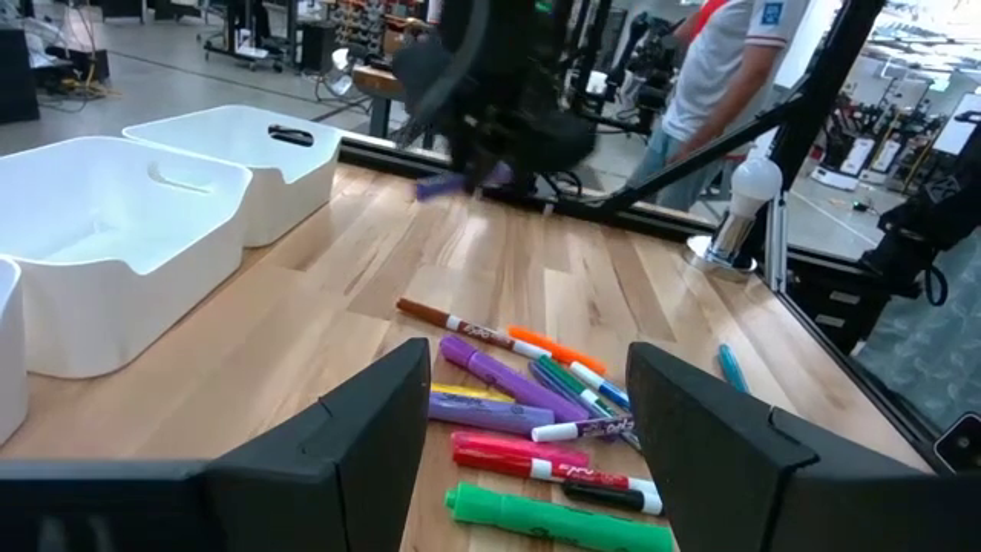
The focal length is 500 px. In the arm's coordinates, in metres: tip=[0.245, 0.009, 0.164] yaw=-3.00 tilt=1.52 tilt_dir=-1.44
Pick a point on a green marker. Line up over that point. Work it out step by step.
Green marker: at (560, 515)
Going straight down, the gripper lands: below the picture
Error right in the picture ≈ 0.056 m
Error up in the picture ≈ 0.095 m
Picture right, in the arm's axes = (cos(yaw), sin(yaw)) = (cos(-3.00), sin(-3.00)) = (-0.990, -0.141)
Picture up, in the arm's axes = (-sin(yaw), cos(yaw)) = (0.141, -0.990)
Move = error right · picture right + error up · picture up = 0.056 · (-0.990, -0.141) + 0.095 · (0.141, -0.990) = (-0.042, -0.102) m
New position = tip + move = (0.245, 0.009) + (-0.042, -0.102) = (0.203, -0.093) m
Distance to move = √((-0.042)² + (-0.102)²) = 0.110 m
Lined up before moving (within 0.02 m)? 0.110 ≥ 0.02, so no
